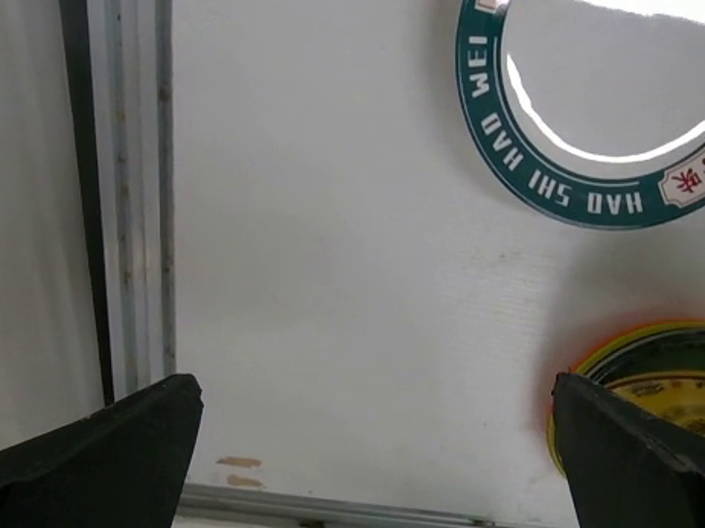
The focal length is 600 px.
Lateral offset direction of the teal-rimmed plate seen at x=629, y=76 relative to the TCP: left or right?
Right
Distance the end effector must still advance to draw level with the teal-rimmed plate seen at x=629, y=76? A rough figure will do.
8 inches
